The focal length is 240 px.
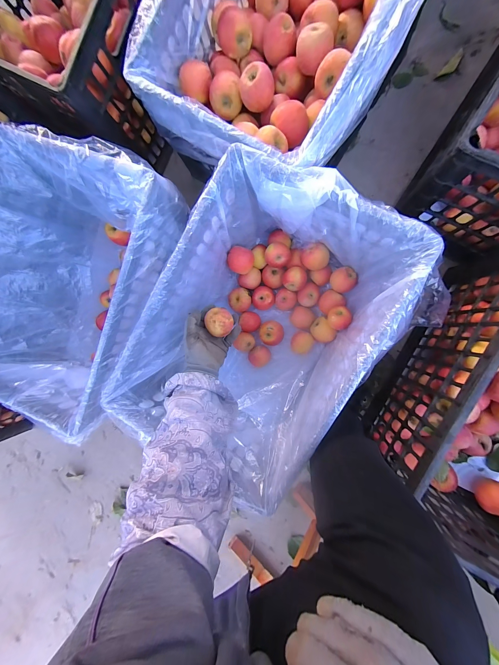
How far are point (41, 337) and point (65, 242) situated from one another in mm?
236

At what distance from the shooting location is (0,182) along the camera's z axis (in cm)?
47.3

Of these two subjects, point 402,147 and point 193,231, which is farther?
point 402,147

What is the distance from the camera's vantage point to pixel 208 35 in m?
0.48

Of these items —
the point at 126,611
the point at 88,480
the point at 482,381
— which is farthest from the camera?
the point at 88,480

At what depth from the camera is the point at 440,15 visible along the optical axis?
55.2cm

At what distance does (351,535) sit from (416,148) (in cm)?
77.7

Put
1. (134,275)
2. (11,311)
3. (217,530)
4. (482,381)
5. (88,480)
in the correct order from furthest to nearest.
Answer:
(88,480), (11,311), (134,275), (482,381), (217,530)

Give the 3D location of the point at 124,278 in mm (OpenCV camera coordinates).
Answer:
(-213, -91, 412)

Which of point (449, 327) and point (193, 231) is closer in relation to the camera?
point (193, 231)

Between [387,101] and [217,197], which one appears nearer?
[217,197]

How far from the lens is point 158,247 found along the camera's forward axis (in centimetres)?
47.6

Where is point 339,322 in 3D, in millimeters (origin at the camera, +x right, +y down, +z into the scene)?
(190, -22, 512)

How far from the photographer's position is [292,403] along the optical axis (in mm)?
468

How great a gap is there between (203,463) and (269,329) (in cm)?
32.6

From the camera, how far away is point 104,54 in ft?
1.46

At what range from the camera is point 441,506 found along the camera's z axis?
0.46 metres

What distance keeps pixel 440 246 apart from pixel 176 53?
0.58 meters

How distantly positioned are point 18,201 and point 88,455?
703 millimetres

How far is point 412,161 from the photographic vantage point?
22.64 inches

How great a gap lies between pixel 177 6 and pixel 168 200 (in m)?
0.31

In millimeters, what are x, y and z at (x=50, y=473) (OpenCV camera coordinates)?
(-645, 457, 782)

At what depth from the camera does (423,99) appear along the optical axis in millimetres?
569
